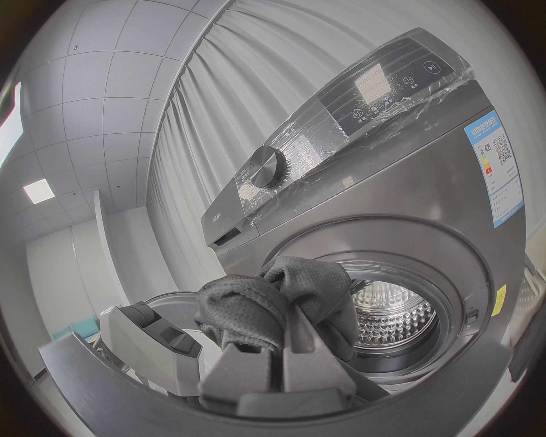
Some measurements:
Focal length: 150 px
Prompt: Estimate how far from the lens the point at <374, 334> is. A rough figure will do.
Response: 0.39 meters

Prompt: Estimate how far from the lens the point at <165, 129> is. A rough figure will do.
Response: 1.66 meters

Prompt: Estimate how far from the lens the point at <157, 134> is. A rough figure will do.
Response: 1.88 meters

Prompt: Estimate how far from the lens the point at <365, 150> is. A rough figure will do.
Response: 0.13 meters

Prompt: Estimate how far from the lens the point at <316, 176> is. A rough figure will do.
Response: 0.17 meters

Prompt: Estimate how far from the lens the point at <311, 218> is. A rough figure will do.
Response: 0.19 meters

